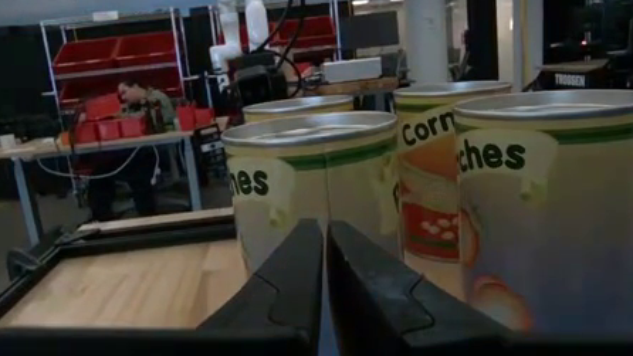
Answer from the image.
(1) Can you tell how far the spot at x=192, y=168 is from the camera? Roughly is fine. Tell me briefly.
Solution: Maybe 3245 millimeters.
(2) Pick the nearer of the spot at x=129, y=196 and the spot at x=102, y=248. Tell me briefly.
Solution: The closer one is the spot at x=102, y=248.
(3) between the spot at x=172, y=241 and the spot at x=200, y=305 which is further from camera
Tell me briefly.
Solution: The spot at x=172, y=241 is farther.
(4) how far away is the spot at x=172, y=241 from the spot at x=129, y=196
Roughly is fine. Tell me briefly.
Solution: Looks like 3094 millimeters.
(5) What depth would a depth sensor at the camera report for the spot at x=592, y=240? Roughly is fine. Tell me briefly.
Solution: Close to 160 millimeters.
